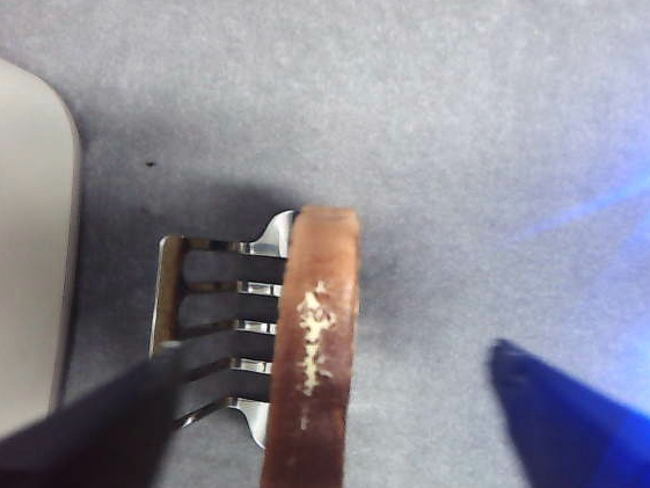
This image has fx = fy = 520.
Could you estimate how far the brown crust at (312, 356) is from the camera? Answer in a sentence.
The camera is separated from the brown crust at (312, 356) by 11 cm.
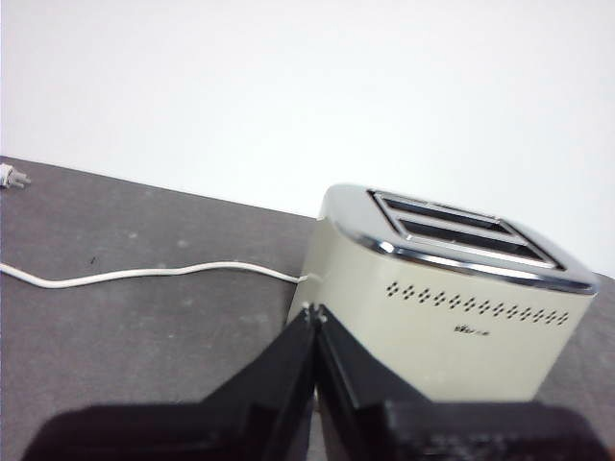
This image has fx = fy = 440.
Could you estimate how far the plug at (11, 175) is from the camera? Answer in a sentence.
The camera is separated from the plug at (11, 175) by 61 cm.
